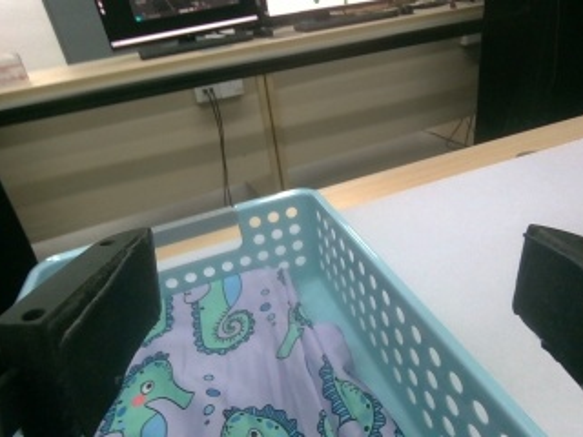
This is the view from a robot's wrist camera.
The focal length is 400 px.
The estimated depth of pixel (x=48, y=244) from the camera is one hundred sixty-one centimetres.
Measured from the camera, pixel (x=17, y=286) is one hundred seven centimetres away.
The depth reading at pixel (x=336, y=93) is one hundred fifty-five centimetres.
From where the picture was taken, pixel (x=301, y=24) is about one hundred sixty-two centimetres away.
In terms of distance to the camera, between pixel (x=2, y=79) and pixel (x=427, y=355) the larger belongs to pixel (x=2, y=79).
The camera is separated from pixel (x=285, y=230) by thirty-two centimetres.
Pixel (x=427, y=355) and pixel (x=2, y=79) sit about one hundred fifty-one centimetres from each other.
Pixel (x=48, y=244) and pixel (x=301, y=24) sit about one hundred thirty-eight centimetres from each other.
